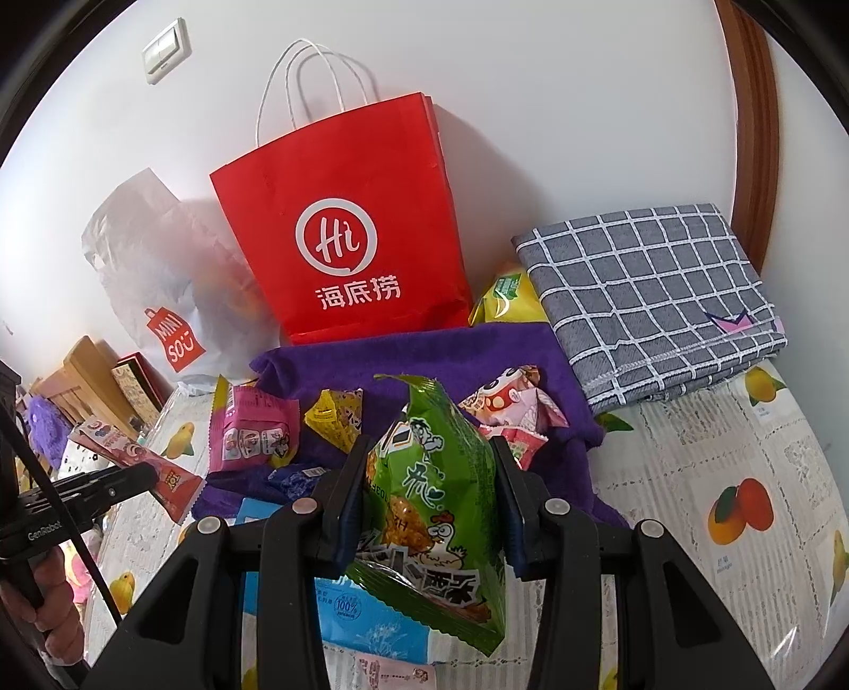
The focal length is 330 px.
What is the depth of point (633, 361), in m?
0.254
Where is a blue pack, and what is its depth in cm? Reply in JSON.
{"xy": [358, 621], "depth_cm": 13.0}
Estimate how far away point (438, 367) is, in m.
0.346
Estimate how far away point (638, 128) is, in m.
0.270
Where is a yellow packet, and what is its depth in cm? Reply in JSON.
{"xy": [334, 417], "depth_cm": 26.5}
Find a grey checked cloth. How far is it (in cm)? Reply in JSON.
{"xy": [656, 303], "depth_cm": 29.2}
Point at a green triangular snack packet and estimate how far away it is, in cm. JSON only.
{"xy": [429, 552], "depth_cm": 7.1}
